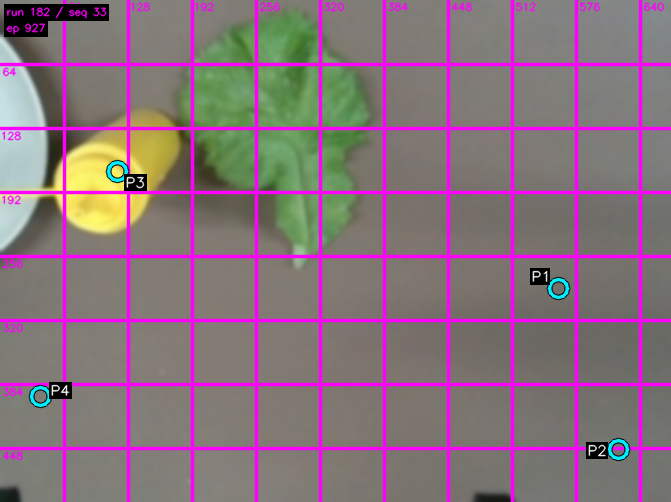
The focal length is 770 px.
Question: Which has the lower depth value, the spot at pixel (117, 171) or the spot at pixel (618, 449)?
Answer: the spot at pixel (117, 171)

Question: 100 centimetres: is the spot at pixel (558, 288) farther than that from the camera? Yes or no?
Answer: no

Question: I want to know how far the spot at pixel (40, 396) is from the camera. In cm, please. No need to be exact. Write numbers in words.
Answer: fifty-eight centimetres

